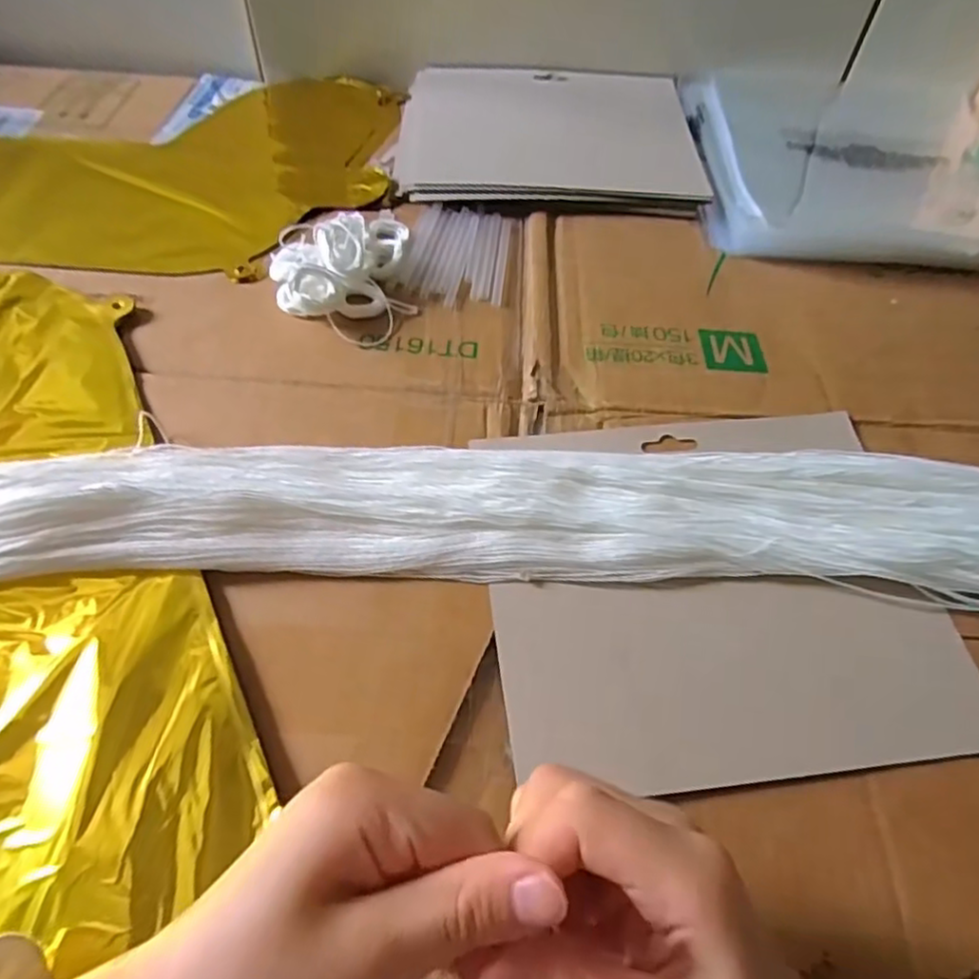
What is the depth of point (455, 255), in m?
0.412
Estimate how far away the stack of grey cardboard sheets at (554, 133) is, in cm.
48.8
